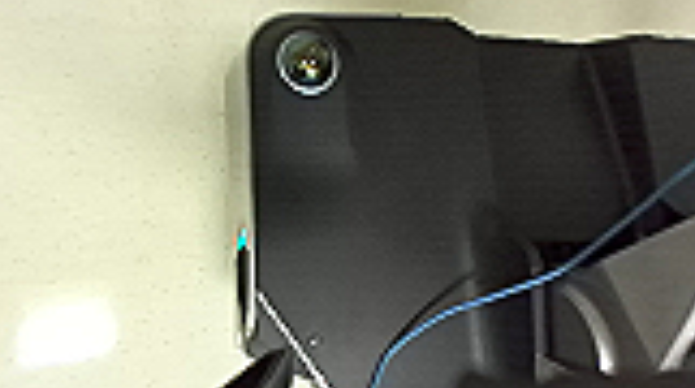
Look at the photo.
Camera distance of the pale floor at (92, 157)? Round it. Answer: roughly 57 cm
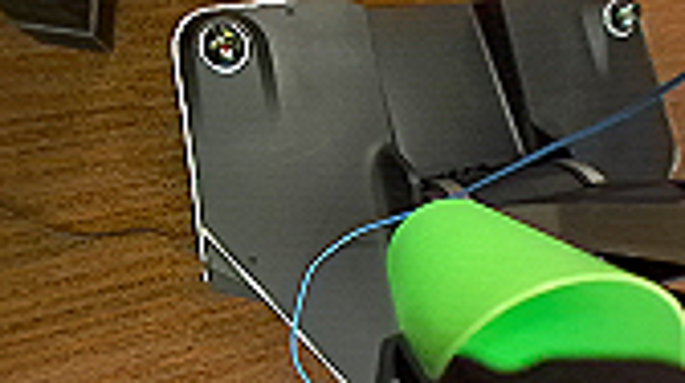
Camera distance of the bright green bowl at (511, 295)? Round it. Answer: roughly 10 cm
